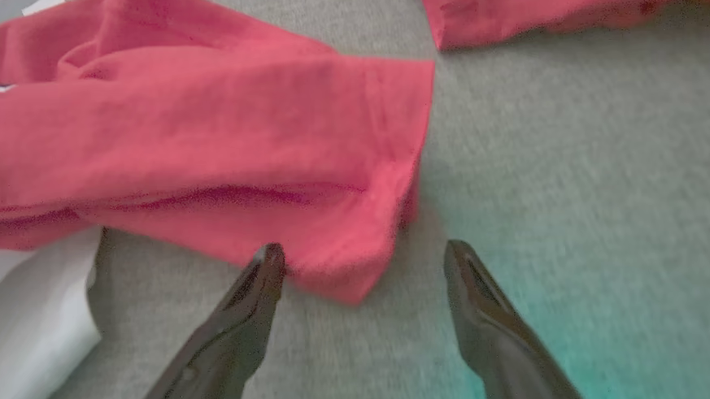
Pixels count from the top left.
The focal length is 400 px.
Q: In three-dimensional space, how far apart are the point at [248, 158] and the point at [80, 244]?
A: 6.7cm
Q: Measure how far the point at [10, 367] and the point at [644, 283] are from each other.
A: 17.6cm
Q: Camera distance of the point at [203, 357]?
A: 7.1cm
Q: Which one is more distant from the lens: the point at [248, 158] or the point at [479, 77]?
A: The point at [479, 77]
